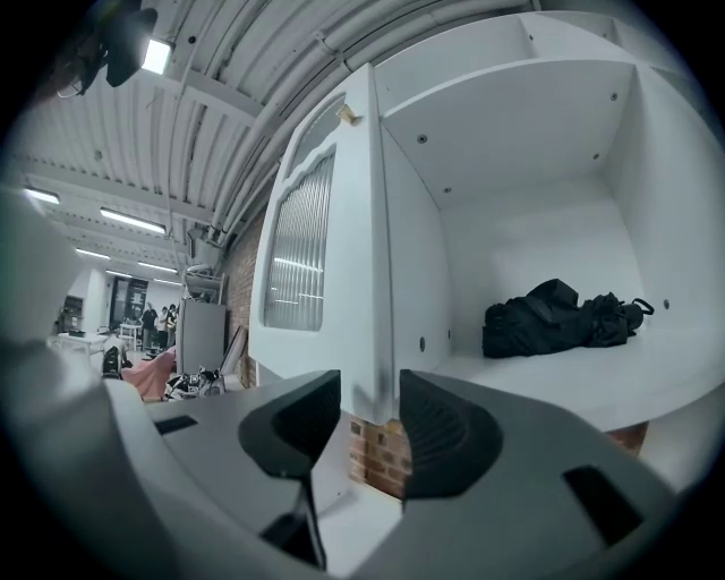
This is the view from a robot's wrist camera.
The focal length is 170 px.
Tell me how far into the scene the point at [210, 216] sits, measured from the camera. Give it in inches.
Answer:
It's about 81.3 inches away.
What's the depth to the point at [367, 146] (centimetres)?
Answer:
Maybe 14.5 centimetres.
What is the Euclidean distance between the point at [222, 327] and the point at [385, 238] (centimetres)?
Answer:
approx 244.7 centimetres
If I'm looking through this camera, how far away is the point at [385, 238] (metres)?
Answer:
Around 0.129 metres.
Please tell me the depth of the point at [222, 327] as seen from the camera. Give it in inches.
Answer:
Depth: 68.2 inches.
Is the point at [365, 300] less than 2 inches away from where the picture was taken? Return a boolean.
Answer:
false
